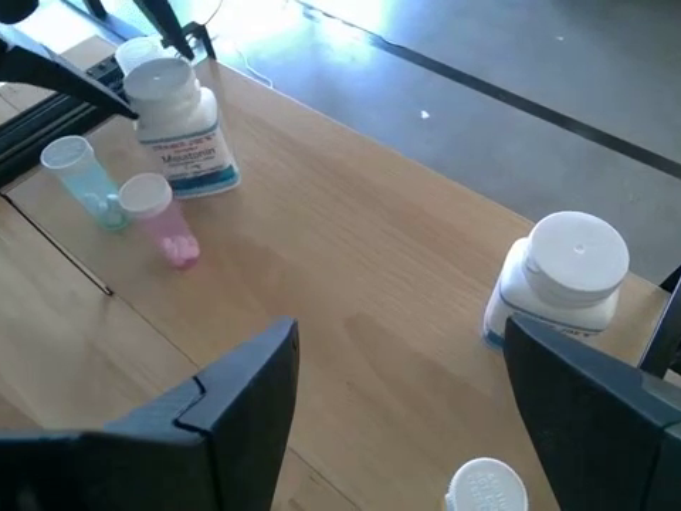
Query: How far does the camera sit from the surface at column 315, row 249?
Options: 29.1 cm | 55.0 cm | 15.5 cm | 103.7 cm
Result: 29.1 cm
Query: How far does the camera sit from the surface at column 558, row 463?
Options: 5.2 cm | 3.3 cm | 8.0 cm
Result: 8.0 cm
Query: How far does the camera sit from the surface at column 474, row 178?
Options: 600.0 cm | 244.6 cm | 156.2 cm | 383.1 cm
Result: 156.2 cm
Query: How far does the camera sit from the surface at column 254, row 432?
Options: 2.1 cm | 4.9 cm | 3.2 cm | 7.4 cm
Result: 7.4 cm
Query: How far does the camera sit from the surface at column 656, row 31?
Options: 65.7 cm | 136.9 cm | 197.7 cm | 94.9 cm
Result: 197.7 cm
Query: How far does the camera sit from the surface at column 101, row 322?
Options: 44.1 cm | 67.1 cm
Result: 44.1 cm
